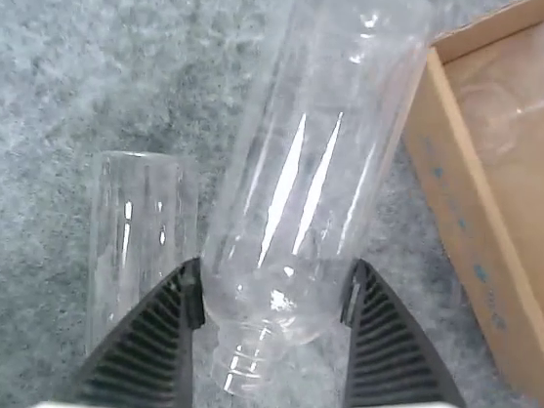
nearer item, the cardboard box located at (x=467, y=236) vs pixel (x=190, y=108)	cardboard box located at (x=467, y=236)
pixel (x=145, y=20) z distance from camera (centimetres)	21.5
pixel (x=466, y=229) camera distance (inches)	7.1
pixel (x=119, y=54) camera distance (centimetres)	21.5
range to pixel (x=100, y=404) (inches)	3.2
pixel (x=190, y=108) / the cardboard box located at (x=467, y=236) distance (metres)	0.138
